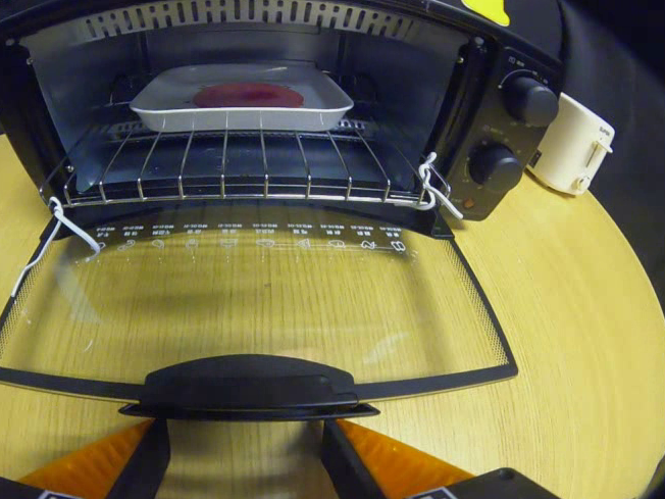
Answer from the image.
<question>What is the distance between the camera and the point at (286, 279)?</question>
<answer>19.9 cm from the camera.</answer>
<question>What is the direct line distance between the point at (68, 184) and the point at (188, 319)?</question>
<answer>That's roughly 12.9 cm.</answer>
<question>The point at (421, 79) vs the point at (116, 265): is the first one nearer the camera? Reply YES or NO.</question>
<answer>NO.</answer>
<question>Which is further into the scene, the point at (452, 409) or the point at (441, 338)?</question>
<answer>I'd go with the point at (441, 338).</answer>
